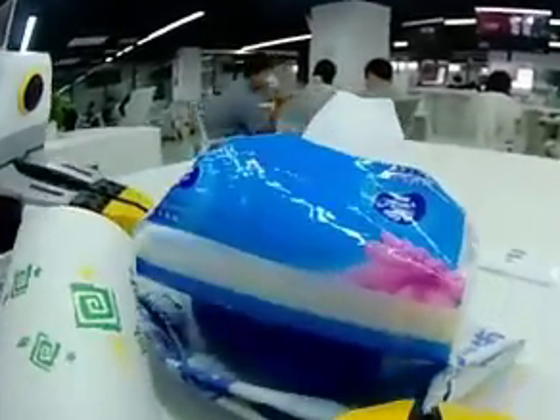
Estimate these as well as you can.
If I'm looking through this camera, how far away is the surface at <442, 119>? In feet, please. A rough figure will do. Answer in JSON.
Answer:
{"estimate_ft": 8}
what depth is the surface at <445, 114> at
In feet, please. A rough figure will do. Answer in JSON.
Answer:
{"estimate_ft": 8}
Give the depth of the surface at <513, 60> relative to the camera. In feet, please. A rough figure will do. Answer in JSON.
Answer:
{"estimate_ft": 9}
Is the surface at <384, 45> further away from the camera than the surface at <359, 357>? Answer in JSON.
Answer:
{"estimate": true}
